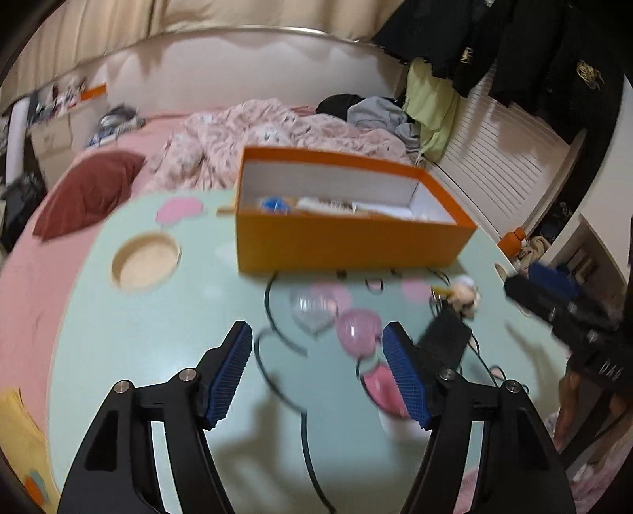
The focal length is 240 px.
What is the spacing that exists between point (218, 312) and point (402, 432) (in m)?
0.166

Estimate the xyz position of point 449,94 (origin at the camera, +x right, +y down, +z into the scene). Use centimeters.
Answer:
(60.2, -76.3, 76.7)

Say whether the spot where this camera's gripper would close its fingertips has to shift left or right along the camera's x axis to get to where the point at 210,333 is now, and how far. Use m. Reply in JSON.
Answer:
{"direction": "left", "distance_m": 0.077}

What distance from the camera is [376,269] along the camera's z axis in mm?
239

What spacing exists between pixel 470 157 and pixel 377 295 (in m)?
0.965

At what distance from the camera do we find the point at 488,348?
0.196 meters

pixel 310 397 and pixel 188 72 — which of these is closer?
pixel 310 397

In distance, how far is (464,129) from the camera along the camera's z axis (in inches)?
31.52

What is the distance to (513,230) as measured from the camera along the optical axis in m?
0.646

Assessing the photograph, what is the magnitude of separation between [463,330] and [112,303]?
30.1 cm

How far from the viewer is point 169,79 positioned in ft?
2.990

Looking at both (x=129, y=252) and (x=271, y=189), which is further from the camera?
(x=271, y=189)

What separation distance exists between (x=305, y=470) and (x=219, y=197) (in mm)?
294

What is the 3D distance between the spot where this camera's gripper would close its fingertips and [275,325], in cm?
5.9

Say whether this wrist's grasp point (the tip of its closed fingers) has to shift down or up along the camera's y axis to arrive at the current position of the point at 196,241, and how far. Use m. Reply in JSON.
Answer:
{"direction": "up", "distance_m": 0.057}

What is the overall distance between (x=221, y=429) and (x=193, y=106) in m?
1.597

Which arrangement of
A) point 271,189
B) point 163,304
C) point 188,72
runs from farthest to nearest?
point 188,72 > point 271,189 > point 163,304

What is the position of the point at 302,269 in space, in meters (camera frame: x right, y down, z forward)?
(-0.012, 0.005, 0.215)

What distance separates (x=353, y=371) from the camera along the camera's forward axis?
0.539ft

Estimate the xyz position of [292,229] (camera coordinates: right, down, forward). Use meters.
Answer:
(-0.017, -0.025, 0.176)

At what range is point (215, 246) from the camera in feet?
0.729

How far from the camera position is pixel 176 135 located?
28.15 inches

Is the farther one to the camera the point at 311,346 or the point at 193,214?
the point at 193,214

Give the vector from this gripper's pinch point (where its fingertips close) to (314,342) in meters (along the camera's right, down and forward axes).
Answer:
(-0.001, 0.024, 0.045)

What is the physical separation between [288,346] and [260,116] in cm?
108.1

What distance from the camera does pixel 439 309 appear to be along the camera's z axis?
220mm

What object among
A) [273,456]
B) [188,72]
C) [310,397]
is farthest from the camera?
[188,72]
